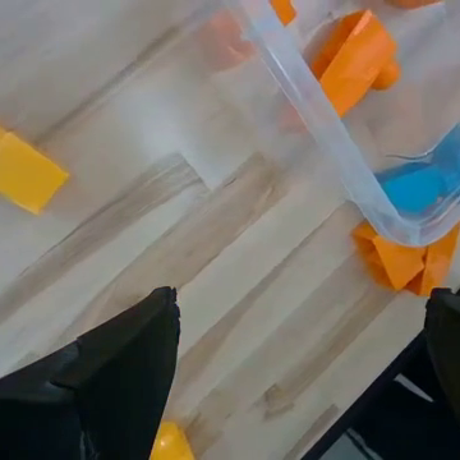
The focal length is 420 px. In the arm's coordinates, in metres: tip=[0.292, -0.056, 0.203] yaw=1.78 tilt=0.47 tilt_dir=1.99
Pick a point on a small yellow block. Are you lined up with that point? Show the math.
Small yellow block: at (14, 170)
Going straight down, the gripper lands at: (150, 195)
Gap right in the picture ~ -0.078 m
Gap up in the picture ~ 0.024 m
Picture right, in the arm's axes = (cos(yaw), sin(yaw)) = (cos(1.78), sin(1.78)) = (-0.208, 0.978)
Picture up, in the arm's axes = (-sin(yaw), cos(yaw)) = (-0.978, -0.208)
Move = gap right * picture right + gap up * picture up = -0.078 * (-0.208, 0.978) + 0.024 * (-0.978, -0.208) = (-0.007, -0.081) m
Target = tip + move = (0.292, -0.056) + (-0.007, -0.081) = (0.285, -0.137) m
Distance to move = sqrt((-0.007)**2 + (-0.081)**2) = 0.081 m
Lined up (within 0.02 m)? 0.081 >= 0.02, so no
